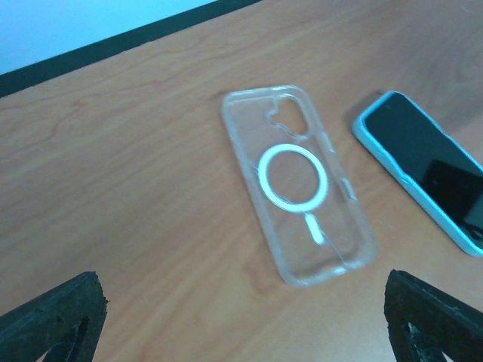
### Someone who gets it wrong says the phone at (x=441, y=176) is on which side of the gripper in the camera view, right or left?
left

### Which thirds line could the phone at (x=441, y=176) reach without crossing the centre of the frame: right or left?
right

